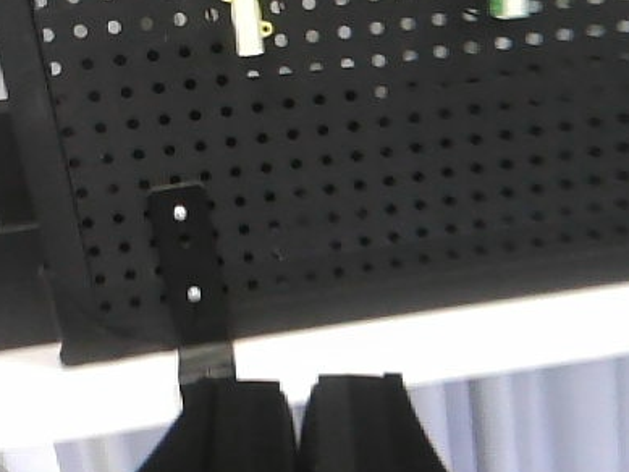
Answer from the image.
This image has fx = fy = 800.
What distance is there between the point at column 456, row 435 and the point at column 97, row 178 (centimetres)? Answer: About 103 cm, straight-line.
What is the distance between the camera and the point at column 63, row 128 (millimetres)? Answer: Estimated at 393 mm.
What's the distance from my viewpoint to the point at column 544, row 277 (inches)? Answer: 18 in or so.
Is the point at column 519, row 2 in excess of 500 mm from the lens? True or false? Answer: false
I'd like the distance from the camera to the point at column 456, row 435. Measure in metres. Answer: It's about 1.31 m away.
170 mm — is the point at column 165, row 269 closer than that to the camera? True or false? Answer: false
